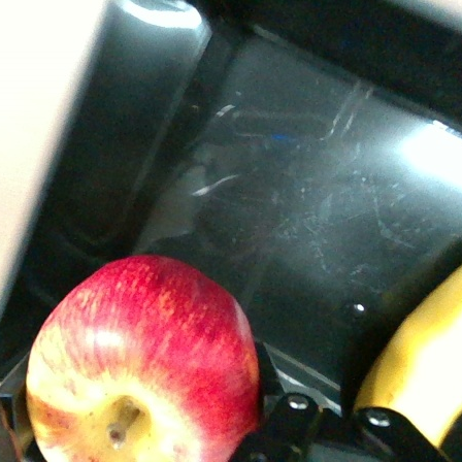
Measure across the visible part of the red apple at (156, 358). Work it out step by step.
Real size ~ 7.0 cm
Opposite edges: (29, 358), (257, 358)
Size in the image = 257 - 29 = 228 px
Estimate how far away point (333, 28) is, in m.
0.157
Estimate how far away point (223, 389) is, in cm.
10.9
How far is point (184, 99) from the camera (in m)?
0.231
